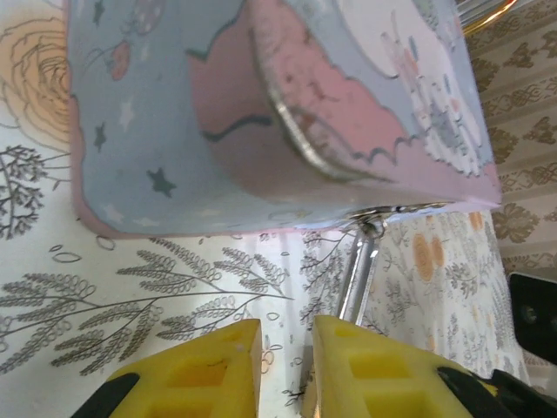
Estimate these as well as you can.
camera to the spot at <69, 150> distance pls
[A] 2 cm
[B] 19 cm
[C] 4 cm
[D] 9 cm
D

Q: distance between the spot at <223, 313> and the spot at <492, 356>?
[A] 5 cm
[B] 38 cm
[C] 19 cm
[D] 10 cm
B

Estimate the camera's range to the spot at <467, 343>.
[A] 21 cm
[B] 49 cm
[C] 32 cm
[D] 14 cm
C

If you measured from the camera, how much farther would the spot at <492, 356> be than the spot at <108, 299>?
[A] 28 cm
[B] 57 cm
A

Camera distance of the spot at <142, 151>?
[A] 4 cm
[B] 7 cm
B

